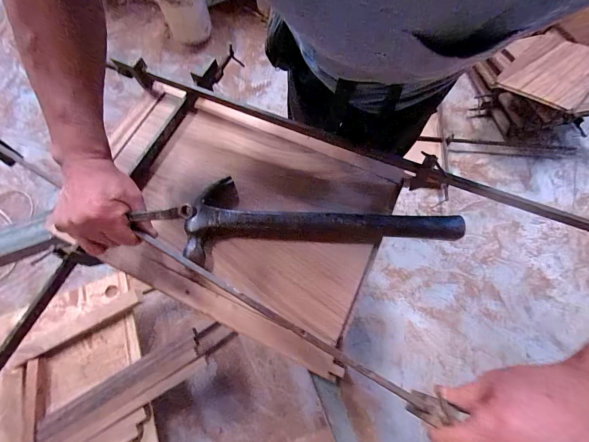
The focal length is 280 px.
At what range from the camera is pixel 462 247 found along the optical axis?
118.0 cm

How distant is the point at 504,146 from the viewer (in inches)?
51.03

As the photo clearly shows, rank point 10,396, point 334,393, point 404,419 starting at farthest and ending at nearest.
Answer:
point 404,419 > point 10,396 > point 334,393

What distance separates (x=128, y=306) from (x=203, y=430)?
19.80 inches

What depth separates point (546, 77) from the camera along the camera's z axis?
3.654 ft

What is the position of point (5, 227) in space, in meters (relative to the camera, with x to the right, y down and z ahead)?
(-1.233, 0.027, 1.191)

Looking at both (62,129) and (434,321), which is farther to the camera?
(434,321)

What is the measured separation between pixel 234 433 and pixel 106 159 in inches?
40.45

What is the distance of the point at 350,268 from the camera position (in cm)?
42.0

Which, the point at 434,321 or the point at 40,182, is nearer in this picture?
the point at 434,321

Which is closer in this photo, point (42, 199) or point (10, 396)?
point (10, 396)

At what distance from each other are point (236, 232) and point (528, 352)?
47.94 inches

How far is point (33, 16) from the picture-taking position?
0.288 metres

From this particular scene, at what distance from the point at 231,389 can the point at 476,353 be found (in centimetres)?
92.0

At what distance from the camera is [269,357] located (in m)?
1.058

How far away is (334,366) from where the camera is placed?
1.237 ft

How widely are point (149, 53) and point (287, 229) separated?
1.592 metres

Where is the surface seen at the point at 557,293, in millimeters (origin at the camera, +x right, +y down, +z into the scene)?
(1036, 287, 1103)

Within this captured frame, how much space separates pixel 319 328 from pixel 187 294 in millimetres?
198

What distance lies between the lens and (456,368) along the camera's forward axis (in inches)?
40.61

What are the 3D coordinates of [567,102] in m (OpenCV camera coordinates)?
(1.046, -0.453, 1.071)

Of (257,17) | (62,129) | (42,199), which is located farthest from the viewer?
(257,17)

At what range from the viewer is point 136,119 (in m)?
0.512
